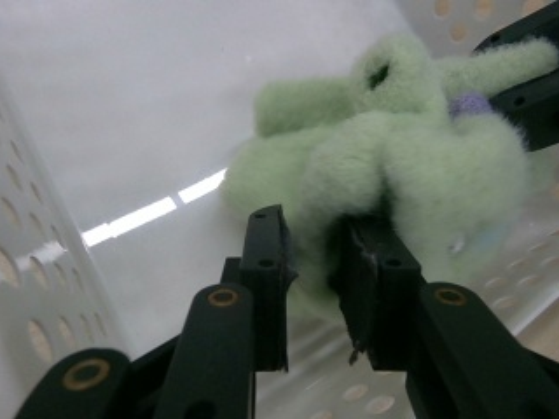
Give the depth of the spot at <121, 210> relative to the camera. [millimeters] ~144 mm
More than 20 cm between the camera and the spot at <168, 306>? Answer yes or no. no
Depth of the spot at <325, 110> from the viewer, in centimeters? ~10.7 cm
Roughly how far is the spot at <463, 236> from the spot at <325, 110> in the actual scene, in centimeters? ~4.9 cm
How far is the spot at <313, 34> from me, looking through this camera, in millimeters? ~187 mm
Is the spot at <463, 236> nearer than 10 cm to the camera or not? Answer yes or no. yes
